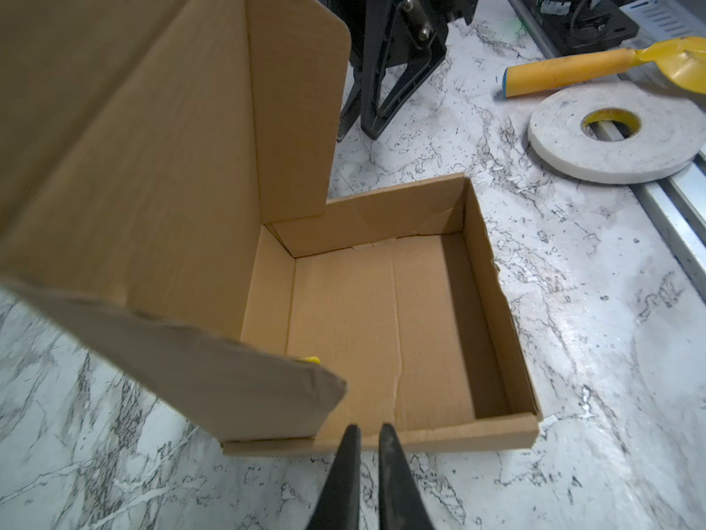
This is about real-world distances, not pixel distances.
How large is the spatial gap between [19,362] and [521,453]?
452 millimetres

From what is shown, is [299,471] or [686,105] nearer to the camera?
[299,471]

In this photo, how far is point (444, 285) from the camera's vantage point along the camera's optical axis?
0.218 meters

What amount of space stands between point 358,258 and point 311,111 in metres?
0.113

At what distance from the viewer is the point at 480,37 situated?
0.390 m

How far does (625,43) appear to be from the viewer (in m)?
0.303

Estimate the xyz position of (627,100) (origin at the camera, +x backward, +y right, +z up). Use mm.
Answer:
(-251, 240, 135)

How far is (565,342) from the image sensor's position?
0.178 meters

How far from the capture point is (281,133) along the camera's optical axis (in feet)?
0.589

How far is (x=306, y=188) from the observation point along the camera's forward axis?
0.210 m

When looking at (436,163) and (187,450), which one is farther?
(436,163)

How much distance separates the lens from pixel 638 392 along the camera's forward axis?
15.5cm

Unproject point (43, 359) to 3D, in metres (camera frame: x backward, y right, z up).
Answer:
(-0.301, -0.301, -0.086)

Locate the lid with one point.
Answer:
[136, 184]

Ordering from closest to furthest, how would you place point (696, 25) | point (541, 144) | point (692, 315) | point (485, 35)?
point (692, 315)
point (541, 144)
point (696, 25)
point (485, 35)

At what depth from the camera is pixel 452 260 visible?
8.92 inches

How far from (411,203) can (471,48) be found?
29.2 cm

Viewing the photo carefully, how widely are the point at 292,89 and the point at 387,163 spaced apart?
0.163 metres
